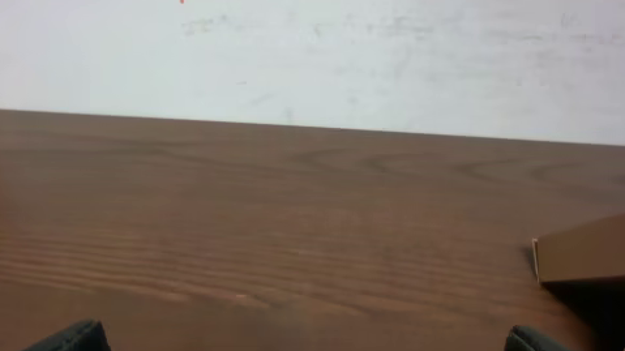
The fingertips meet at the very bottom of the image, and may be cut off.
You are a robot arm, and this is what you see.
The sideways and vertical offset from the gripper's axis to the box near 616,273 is 20 cm to the right and 9 cm down.
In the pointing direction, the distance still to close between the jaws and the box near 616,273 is 15 cm.
